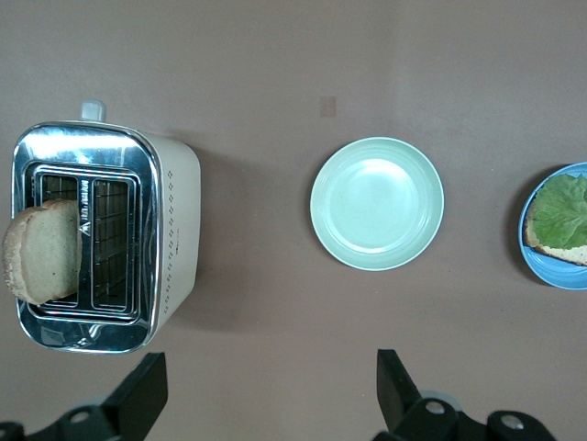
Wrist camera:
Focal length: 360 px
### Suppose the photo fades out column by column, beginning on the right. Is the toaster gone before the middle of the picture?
no

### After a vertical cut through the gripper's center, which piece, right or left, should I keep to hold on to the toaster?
left

